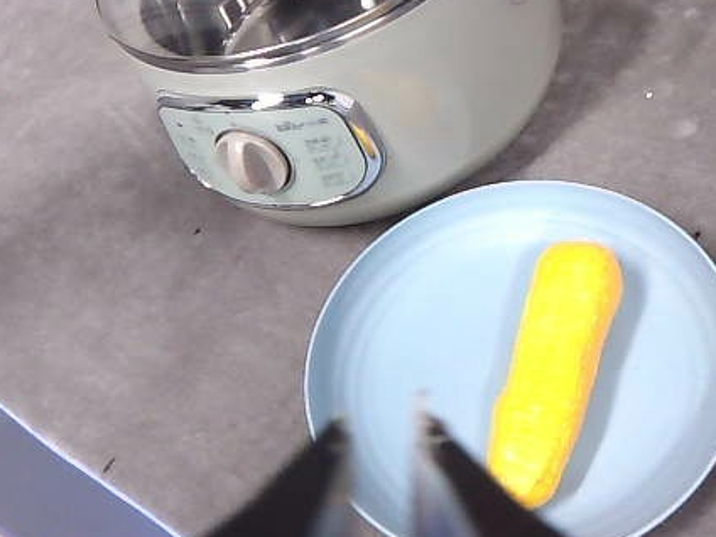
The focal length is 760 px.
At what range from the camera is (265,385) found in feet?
1.347

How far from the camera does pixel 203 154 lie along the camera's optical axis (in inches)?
15.87

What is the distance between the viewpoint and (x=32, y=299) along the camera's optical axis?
509 mm

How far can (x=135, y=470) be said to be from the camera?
0.405m

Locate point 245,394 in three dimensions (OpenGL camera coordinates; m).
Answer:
(-0.061, -0.068, -0.412)

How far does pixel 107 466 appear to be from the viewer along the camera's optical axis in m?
0.413

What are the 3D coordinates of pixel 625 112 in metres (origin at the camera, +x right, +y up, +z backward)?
(0.156, 0.091, -0.442)

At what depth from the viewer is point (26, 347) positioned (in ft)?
1.592

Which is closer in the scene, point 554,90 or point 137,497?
point 137,497

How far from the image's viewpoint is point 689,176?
402mm

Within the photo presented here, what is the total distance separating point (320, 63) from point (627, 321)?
188 millimetres

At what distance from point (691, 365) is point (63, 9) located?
0.652 meters

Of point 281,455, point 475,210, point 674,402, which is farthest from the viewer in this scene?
point 475,210

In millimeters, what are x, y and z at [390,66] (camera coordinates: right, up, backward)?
(15, 93, -354)

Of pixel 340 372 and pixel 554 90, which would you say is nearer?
pixel 340 372

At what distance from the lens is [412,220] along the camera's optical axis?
1.352ft

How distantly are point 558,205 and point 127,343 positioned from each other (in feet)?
0.862

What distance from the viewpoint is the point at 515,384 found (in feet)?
1.071

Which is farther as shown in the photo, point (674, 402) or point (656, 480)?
point (674, 402)

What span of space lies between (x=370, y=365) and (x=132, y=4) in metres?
0.244

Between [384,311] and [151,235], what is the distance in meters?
0.189

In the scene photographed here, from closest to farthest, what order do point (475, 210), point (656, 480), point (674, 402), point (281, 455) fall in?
point (656, 480) < point (674, 402) < point (281, 455) < point (475, 210)

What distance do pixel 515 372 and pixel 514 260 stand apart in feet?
0.287
